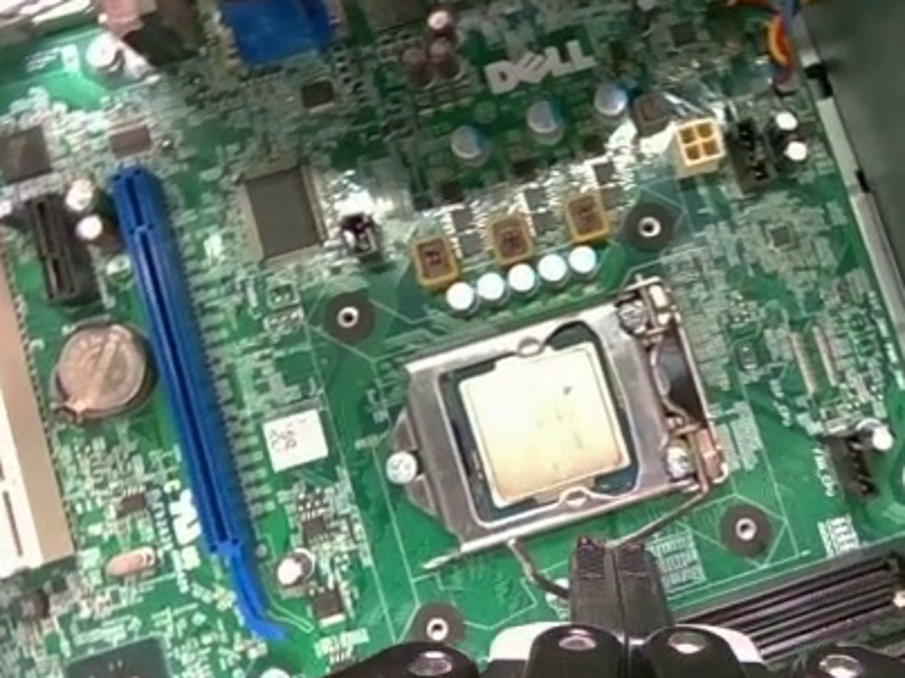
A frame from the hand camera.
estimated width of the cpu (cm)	3.2
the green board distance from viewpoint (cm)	20.8
